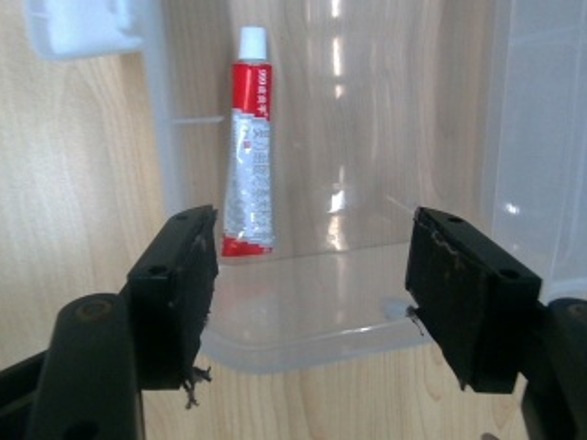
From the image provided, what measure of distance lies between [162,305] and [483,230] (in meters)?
0.276

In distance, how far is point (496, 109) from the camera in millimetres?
274

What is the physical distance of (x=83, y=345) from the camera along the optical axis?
58 mm

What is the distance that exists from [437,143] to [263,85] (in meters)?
0.125

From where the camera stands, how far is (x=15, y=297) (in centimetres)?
22.4

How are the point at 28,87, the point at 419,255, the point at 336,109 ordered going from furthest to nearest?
the point at 336,109, the point at 28,87, the point at 419,255

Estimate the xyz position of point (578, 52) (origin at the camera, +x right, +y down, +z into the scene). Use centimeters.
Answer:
(19.4, -11.5, 28.0)

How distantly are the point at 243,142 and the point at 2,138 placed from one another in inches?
5.01

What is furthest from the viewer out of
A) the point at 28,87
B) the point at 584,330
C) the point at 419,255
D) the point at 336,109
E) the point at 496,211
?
the point at 496,211

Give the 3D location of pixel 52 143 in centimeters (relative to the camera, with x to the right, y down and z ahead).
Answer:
(-13.1, -4.1, 20.9)

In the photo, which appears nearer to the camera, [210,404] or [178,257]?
[178,257]

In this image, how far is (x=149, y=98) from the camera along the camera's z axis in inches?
8.51

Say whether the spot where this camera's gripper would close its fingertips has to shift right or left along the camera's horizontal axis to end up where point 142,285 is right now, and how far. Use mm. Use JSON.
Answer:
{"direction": "left", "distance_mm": 30}

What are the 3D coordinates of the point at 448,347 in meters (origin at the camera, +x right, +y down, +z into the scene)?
(0.034, 0.028, 0.089)

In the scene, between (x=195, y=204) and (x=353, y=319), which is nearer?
(x=195, y=204)

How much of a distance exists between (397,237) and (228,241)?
119 millimetres

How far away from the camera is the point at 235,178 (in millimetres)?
223

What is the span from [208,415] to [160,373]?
0.231m

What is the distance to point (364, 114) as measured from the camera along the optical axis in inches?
9.85

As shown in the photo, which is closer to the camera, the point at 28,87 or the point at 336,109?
the point at 28,87

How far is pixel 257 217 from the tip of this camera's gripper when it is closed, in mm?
116

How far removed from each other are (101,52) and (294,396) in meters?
0.254

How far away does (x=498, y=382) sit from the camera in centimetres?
8.0

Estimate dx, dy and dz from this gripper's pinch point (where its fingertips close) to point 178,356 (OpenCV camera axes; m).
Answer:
(-0.025, 0.020, -0.037)

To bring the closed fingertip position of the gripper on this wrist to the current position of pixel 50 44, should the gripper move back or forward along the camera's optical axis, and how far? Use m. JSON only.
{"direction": "forward", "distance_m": 0.032}

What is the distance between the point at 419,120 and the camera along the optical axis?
0.856 feet

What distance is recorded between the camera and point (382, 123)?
10.04 inches
